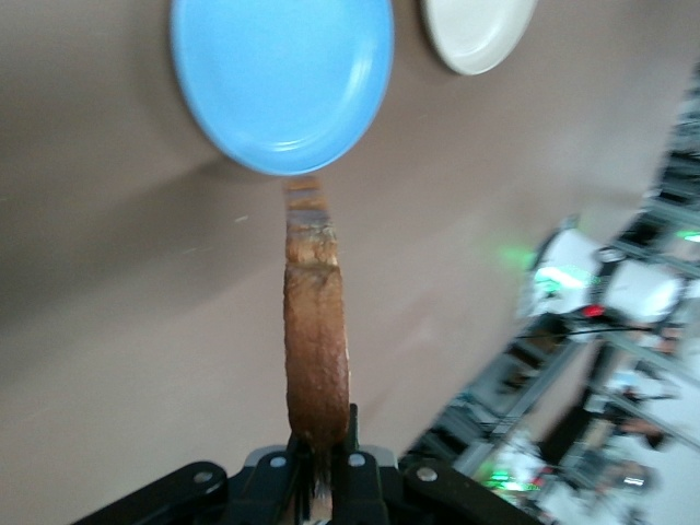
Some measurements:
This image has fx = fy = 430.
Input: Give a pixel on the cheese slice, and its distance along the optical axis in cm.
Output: Not found.
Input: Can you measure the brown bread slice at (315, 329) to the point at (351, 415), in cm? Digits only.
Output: 5.0
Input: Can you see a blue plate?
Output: Yes.
